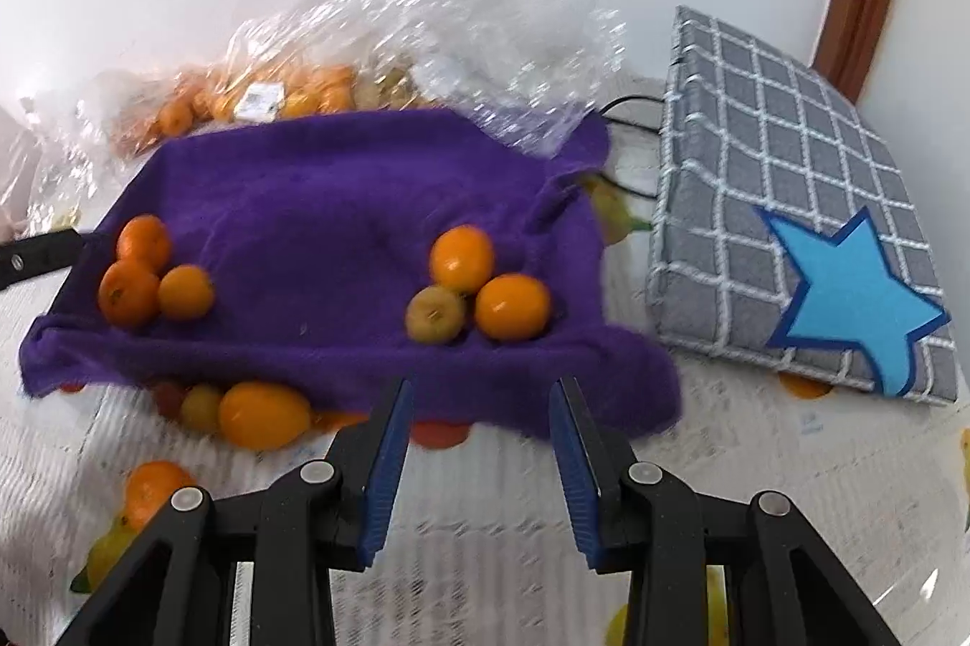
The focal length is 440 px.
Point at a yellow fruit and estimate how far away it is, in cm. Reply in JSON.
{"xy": [258, 415], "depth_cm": 16.4}
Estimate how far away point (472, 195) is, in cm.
28.2
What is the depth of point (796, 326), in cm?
18.7
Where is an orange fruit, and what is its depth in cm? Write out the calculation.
Position in the image: (513, 305)
Endpoints: (475, 307), (550, 307)
Span in the image = 550 − 475 = 75 px
Actual span ≈ 3.4 cm
Depth = focal length × actual span ÷ span in the image = 440 × 3.4 ÷ 75 = 19.9 cm
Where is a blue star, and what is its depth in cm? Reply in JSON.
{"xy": [848, 302], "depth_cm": 19.4}
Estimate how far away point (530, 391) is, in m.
0.168
